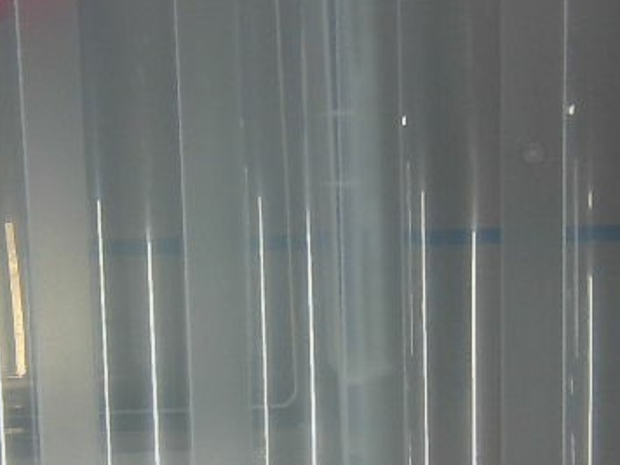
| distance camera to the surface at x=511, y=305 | 31.5 centimetres. |
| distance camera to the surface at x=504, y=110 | 30.8 centimetres. |
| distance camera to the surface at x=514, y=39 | 30.6 centimetres. |
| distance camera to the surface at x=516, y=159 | 30.9 centimetres. |
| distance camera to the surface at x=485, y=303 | 31.6 centimetres. |
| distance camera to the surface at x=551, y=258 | 31.1 centimetres. |
